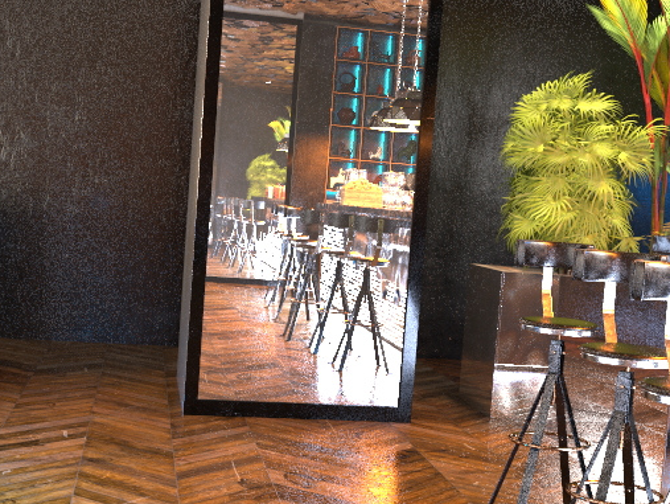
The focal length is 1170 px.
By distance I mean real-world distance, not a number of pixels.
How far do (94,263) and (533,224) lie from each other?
3.61 m

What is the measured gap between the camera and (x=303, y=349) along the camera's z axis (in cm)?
643

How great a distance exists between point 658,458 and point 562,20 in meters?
4.51

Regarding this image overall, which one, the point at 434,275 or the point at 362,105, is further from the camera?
the point at 434,275

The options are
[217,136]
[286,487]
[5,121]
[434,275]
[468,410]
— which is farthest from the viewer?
[434,275]

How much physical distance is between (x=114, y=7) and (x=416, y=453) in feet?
15.3

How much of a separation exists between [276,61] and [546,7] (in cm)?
377

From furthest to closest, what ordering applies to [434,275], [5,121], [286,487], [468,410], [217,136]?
[434,275], [5,121], [468,410], [217,136], [286,487]

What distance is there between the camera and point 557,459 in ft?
19.0

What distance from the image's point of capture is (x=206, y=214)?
6.28 metres

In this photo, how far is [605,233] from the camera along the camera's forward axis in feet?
22.4

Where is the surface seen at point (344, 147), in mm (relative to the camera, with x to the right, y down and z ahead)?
(53, -567, 6405)

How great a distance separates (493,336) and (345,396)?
1013 millimetres

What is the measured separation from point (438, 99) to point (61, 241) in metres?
3.09

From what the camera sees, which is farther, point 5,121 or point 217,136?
point 5,121

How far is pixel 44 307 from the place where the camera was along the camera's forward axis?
889 cm

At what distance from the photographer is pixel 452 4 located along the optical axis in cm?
925

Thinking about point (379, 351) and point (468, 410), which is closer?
point (379, 351)

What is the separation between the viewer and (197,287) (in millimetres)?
6295

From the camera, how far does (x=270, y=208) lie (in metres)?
6.36

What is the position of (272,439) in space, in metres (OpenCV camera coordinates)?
(-0.31, 0.93, 5.83)

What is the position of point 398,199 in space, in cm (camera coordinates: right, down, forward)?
(35, -29, 647)

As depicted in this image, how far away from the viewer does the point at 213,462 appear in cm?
526
